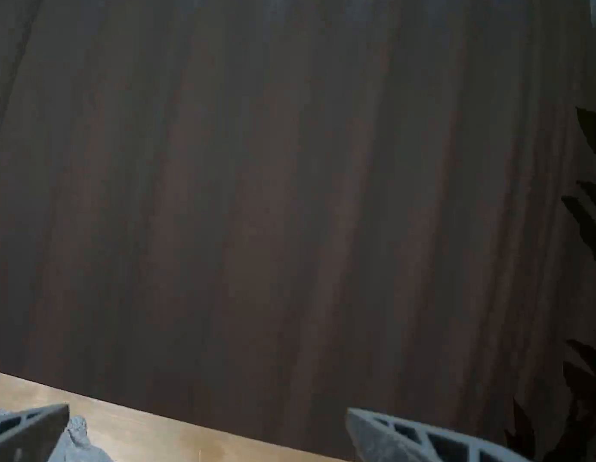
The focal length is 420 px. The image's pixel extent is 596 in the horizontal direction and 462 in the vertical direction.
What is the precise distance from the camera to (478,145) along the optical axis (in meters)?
1.204

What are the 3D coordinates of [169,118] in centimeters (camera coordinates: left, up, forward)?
(34.1, 31.7, 114.0)

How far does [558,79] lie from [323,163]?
764mm

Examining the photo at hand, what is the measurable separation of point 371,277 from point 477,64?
2.206ft

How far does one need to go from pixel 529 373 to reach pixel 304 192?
2.564 ft

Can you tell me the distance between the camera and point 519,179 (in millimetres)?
1198

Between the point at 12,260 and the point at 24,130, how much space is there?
36.5cm

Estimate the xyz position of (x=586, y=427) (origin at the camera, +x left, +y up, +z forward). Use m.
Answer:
(-0.667, -0.420, 0.896)

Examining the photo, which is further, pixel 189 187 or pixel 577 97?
pixel 577 97

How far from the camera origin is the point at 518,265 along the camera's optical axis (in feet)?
3.855

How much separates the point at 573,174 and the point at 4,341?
65.48 inches

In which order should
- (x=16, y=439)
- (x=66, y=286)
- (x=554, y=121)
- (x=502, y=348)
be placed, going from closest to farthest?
(x=16, y=439) < (x=66, y=286) < (x=502, y=348) < (x=554, y=121)

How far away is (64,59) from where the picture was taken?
110.1 centimetres

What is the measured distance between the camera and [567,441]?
90.8 centimetres

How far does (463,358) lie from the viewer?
43.67 inches

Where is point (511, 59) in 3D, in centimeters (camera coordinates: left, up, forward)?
(-61.4, 49.2, 125.2)

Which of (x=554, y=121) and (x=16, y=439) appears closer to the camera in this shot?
(x=16, y=439)

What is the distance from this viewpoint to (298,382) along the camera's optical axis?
1071 mm

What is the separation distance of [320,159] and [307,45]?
324 millimetres

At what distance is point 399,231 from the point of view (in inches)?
44.89

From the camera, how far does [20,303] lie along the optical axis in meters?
0.995

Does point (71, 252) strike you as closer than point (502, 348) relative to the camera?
Yes

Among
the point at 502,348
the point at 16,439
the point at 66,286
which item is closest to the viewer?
the point at 16,439
